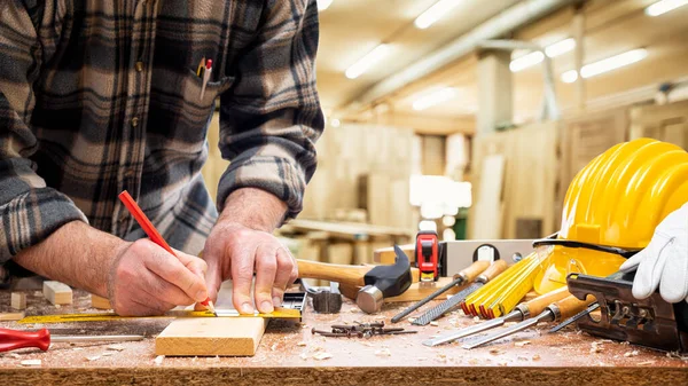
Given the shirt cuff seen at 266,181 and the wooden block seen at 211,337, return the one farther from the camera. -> shirt cuff
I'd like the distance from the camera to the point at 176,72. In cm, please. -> 127.0
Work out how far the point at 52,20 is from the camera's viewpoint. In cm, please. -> 111.5
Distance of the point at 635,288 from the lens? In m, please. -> 0.891
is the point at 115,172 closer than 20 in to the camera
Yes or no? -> No.
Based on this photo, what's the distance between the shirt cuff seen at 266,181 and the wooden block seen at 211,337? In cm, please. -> 36.5
